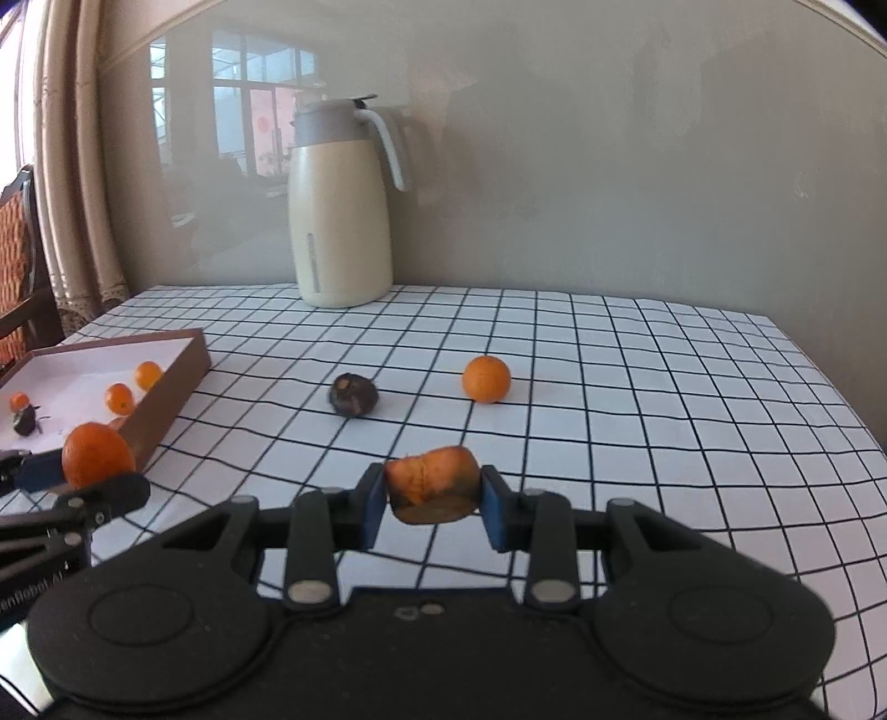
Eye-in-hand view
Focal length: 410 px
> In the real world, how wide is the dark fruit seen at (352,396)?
39 mm.
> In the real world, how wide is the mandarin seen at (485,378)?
39 mm.
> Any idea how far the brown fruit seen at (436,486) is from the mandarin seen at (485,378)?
201 mm.
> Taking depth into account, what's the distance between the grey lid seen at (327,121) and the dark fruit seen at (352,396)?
339 mm.
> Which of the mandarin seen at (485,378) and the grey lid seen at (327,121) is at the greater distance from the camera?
The grey lid.
